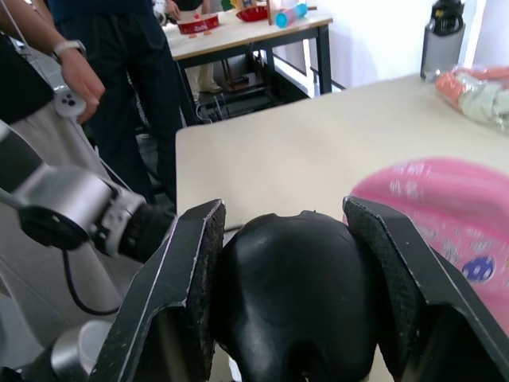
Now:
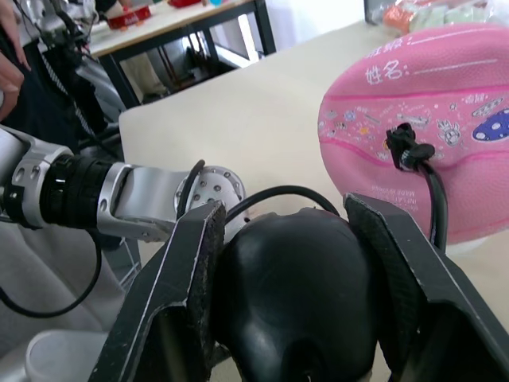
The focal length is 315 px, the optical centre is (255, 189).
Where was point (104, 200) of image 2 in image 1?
hidden
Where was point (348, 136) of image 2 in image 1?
hidden
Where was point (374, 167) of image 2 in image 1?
hidden
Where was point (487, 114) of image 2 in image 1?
[479, 250]
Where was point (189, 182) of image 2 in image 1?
hidden
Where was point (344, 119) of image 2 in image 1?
hidden
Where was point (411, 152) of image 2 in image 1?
hidden
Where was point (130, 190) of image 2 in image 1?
hidden
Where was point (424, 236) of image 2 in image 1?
on the gripper
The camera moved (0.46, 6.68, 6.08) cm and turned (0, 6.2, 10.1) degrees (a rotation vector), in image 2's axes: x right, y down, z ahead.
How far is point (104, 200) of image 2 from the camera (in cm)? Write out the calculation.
Same point in image 1: hidden, so can't triangulate
Depth by eye ≈ 24.1 cm
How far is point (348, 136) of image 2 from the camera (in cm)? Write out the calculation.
Same point in image 1: hidden, so can't triangulate
Depth by eye ≈ 25.5 cm
